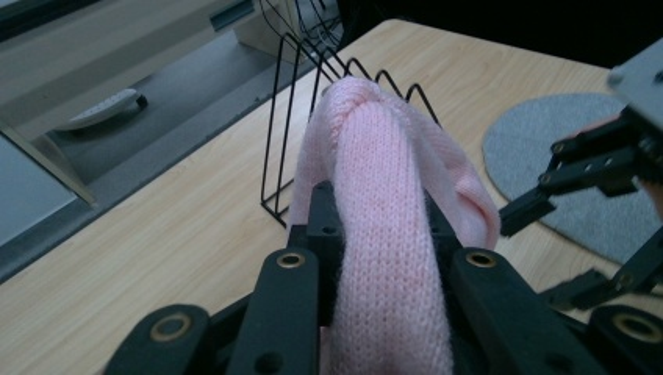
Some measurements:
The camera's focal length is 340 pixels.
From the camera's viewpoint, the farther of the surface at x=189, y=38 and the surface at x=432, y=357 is the surface at x=189, y=38.
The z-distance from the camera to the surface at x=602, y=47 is 1.017 metres.
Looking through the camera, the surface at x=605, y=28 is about 0.980 metres away.
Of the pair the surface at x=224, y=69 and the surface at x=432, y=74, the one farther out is the surface at x=224, y=69.
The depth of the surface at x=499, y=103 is 0.470 metres.
